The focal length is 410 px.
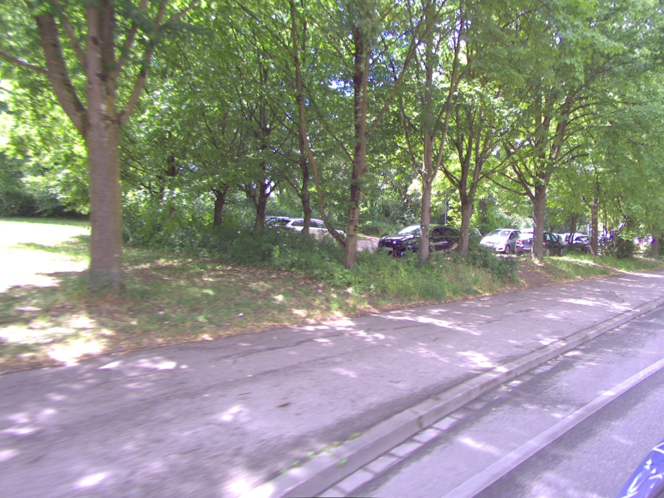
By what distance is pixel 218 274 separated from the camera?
8.91 metres

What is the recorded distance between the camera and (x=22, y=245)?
1235 centimetres

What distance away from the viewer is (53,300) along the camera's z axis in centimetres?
577

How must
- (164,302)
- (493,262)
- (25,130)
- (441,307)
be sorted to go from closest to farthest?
(164,302) → (441,307) → (25,130) → (493,262)

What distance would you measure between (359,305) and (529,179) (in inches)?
619

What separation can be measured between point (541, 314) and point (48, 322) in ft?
26.4

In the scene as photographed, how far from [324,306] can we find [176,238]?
25.5ft

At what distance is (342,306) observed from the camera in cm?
737

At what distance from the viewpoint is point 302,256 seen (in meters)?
10.0

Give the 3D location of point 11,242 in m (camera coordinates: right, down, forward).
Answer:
(-9.98, -0.20, 12.92)

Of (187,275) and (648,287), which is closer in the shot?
(187,275)

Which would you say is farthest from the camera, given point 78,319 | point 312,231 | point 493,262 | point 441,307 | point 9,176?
point 9,176

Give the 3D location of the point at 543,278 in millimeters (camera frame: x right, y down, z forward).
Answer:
(7077, 944, 13776)

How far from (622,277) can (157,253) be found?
17.4m

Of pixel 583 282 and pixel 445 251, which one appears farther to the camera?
pixel 583 282

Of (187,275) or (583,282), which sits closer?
(187,275)

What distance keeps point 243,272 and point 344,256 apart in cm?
264

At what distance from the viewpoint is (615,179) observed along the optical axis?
48.6 ft

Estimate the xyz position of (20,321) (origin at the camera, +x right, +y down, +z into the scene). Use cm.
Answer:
(-380, 84, 506)

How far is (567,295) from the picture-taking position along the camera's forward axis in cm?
1067

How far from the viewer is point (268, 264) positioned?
10.4 meters

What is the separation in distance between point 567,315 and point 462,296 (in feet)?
7.06

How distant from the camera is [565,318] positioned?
762cm
